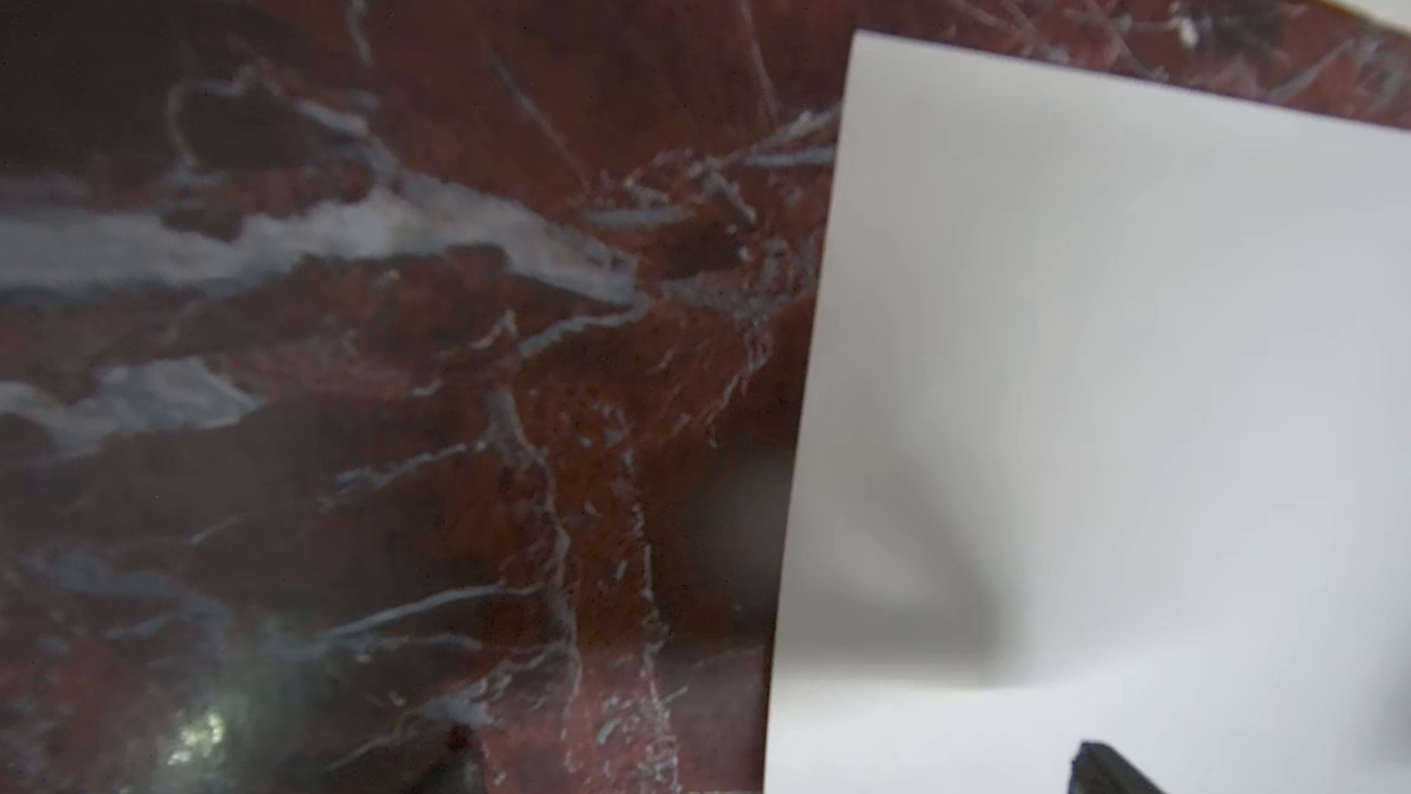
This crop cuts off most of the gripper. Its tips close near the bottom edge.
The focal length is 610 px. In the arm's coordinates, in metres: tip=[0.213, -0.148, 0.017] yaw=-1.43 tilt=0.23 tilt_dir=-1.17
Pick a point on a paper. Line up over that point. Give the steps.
Paper: at (1219, 464)
Spot straight below the gripper: (759, 720)
Error right in the picture ~ 0.079 m
Error up in the picture ~ 0.038 m
Picture right, in the arm's axes = (cos(yaw), sin(yaw)) = (cos(-1.43), sin(-1.43)) = (0.140, -0.990)
Picture up, in the arm's axes = (-sin(yaw), cos(yaw)) = (0.990, 0.140)
Move = error right * picture right + error up * picture up = 0.079 * (0.140, -0.990) + 0.038 * (0.990, 0.140) = (0.049, -0.073) m
Goal = tip + move = (0.213, -0.148) + (0.049, -0.073) = (0.262, -0.221) m
Distance to move = sqrt(0.049**2 + (-0.073)**2) = 0.088 m
Lined up to begin with (within 0.02 m)? 0.088 >= 0.02, so no
